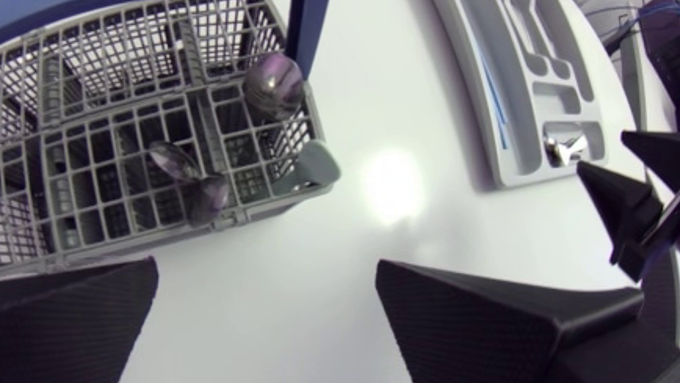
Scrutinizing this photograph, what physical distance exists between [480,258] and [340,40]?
0.896ft

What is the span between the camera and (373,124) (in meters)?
0.344

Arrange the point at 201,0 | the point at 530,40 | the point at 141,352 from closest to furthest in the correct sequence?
the point at 201,0
the point at 141,352
the point at 530,40

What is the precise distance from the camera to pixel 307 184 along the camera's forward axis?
0.189 m

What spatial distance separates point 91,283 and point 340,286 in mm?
257

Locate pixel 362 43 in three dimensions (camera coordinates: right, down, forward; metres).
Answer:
(0.029, -0.158, 0.361)

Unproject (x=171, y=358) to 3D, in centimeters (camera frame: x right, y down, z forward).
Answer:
(-13.3, 14.1, 24.7)

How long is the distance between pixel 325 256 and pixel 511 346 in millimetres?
260

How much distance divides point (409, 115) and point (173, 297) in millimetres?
285

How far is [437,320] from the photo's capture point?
2.89 inches

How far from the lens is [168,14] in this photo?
0.180m

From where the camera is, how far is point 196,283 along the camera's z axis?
0.872 ft

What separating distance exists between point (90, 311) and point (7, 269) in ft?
0.444

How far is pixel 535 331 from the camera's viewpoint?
4.5 centimetres

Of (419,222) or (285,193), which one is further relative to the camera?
(419,222)

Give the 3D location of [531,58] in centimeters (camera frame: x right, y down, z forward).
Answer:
(27.8, -17.6, 42.2)

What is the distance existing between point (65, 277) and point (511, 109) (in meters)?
0.462

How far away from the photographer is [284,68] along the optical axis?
16.0cm

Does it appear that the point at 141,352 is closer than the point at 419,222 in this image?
Yes

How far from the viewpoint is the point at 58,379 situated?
46mm

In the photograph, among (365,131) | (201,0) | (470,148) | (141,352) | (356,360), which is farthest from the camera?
(470,148)

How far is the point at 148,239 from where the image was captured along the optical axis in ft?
0.507

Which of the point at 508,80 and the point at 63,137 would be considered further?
the point at 508,80
